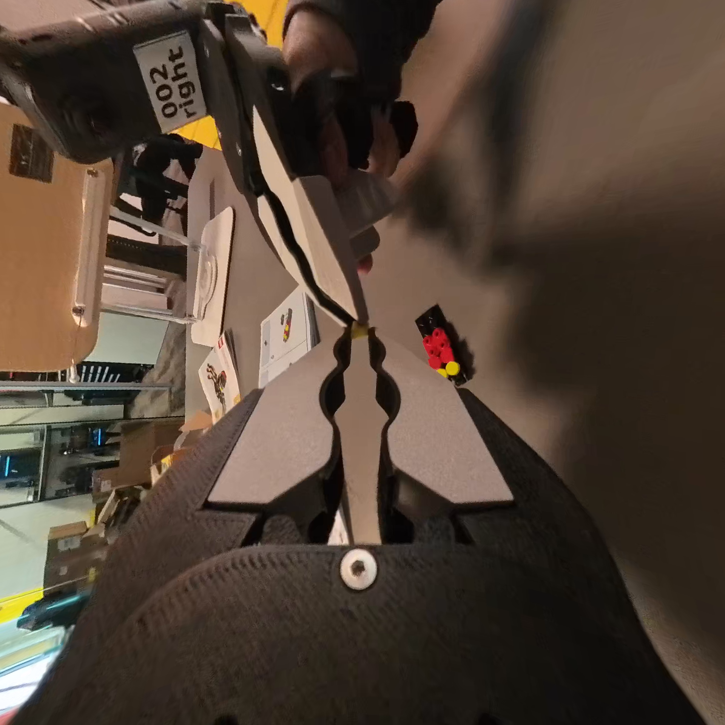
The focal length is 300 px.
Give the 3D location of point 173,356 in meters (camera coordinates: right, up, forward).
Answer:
(-2.288, 0.071, 3.691)

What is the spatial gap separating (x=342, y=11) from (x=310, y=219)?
110 mm

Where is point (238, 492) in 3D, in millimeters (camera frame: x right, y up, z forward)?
(-27, -28, 66)

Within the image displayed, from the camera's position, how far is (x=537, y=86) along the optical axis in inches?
6.40

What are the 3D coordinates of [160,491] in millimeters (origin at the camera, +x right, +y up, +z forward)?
(-44, -28, 66)

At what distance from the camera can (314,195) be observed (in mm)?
126

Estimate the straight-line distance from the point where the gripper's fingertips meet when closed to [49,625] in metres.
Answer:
4.345

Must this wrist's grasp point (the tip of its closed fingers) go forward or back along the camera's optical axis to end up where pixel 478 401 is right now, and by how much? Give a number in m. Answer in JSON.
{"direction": "back", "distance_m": 0.061}

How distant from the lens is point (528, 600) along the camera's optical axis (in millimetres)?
47

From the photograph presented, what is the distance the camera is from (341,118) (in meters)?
0.142

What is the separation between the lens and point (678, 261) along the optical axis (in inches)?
4.69

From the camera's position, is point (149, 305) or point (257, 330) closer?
point (257, 330)

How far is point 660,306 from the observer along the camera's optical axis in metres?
0.122

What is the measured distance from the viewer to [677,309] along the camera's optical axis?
0.387 ft

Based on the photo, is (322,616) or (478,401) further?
(478,401)

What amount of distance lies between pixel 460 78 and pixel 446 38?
0.125ft

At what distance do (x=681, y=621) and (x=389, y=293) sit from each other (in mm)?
211

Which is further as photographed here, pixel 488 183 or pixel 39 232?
pixel 39 232

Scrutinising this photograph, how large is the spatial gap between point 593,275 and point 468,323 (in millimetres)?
62

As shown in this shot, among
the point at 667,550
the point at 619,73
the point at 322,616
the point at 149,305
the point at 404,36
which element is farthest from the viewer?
the point at 149,305

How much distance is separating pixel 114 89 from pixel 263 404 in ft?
0.558

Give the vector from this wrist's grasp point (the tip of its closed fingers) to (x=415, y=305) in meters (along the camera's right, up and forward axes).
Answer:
(0.037, 0.024, 0.057)

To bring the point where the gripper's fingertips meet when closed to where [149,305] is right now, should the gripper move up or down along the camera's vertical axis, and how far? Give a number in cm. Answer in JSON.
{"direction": "up", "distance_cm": 69.1}

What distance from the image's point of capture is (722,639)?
0.341 ft

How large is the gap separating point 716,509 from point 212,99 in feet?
0.955

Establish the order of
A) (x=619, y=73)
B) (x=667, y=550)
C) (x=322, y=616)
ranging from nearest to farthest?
(x=322, y=616) → (x=667, y=550) → (x=619, y=73)

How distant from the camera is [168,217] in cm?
405.3
